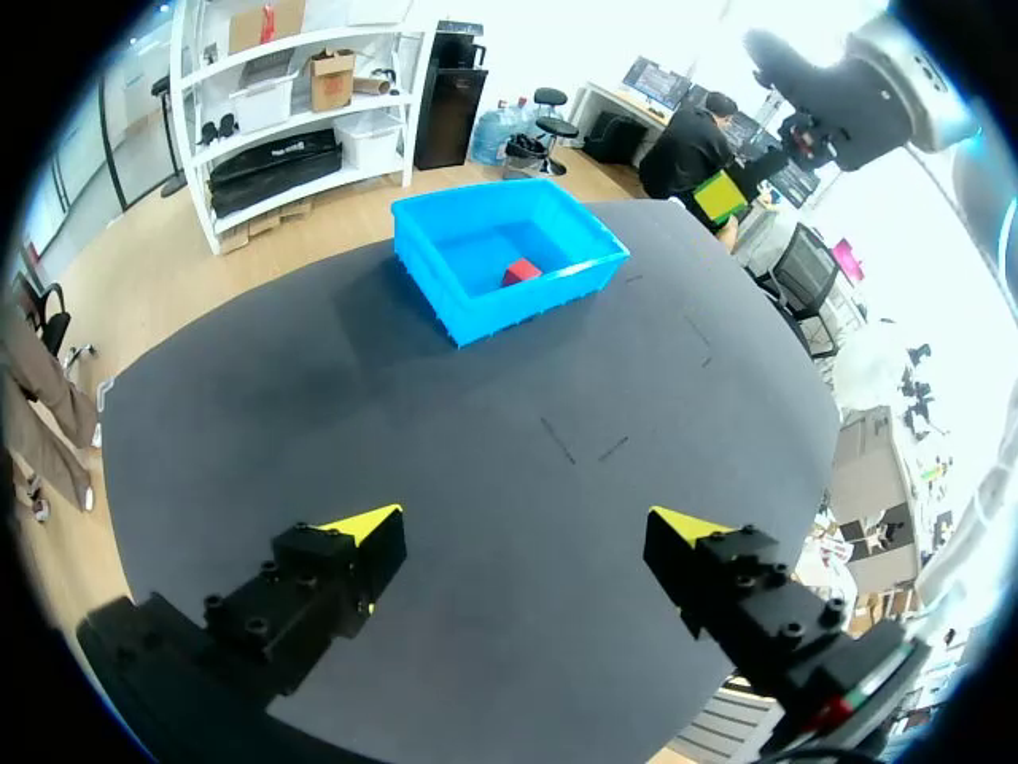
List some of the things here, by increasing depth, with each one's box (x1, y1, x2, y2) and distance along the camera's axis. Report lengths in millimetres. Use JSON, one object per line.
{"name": "red cube", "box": [503, 258, 542, 286], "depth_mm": 344}
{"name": "blue plastic bin", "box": [391, 178, 628, 347], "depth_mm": 375}
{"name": "cardboard box", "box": [248, 209, 282, 237], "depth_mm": 1104}
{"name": "white storage box", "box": [332, 110, 402, 169], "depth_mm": 1135}
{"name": "cardboard box", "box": [280, 197, 312, 220], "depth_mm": 1197}
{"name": "white shelf", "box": [213, 153, 404, 234], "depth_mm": 1369}
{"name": "black stool", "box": [534, 88, 579, 175], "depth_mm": 1707}
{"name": "black bag", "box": [582, 111, 647, 164], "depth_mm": 2097}

